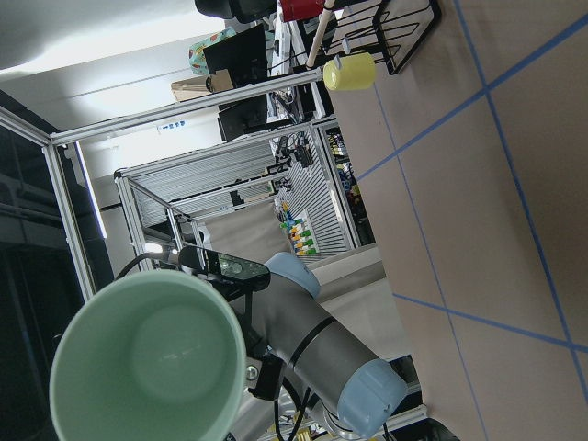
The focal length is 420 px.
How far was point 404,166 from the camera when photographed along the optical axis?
1.021 metres

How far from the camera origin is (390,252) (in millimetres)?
1326

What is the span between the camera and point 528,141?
0.583 meters

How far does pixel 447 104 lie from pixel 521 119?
18.4 cm

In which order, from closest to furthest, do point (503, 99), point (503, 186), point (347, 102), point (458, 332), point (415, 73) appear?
point (503, 99) → point (503, 186) → point (415, 73) → point (458, 332) → point (347, 102)

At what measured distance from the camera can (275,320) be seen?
0.496 metres

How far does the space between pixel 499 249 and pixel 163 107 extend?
1.106 m

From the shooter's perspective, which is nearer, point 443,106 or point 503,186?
point 503,186

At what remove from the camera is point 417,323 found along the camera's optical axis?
126.5cm

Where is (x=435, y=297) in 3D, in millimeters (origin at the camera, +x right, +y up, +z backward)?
(358, -199, -1078)

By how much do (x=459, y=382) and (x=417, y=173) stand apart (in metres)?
0.555

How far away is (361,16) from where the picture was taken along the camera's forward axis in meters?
1.003

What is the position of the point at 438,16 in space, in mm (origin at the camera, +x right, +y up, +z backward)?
(238, 333, -698)

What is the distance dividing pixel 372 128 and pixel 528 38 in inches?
24.65

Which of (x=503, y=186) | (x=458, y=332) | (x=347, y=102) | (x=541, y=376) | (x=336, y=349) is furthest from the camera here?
(x=347, y=102)

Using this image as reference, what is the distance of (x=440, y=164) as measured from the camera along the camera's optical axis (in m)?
0.846

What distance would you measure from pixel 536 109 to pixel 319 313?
38.7 cm

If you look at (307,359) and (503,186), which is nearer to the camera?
(307,359)

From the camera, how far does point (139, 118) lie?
138.6cm

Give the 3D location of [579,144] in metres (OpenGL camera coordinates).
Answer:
(0.340, 0.089, -0.503)

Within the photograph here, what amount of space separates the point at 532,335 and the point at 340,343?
43.0 cm

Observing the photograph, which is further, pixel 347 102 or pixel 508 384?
pixel 347 102

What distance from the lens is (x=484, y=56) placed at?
62.0 centimetres
